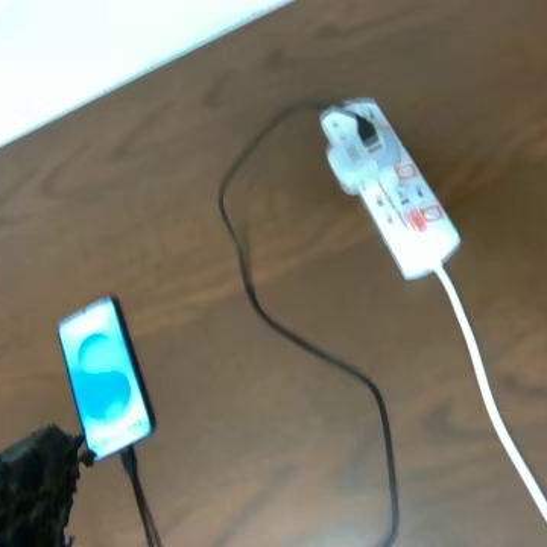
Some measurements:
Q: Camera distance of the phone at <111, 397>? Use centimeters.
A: 51.0
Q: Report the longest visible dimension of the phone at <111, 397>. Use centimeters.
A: 15.9
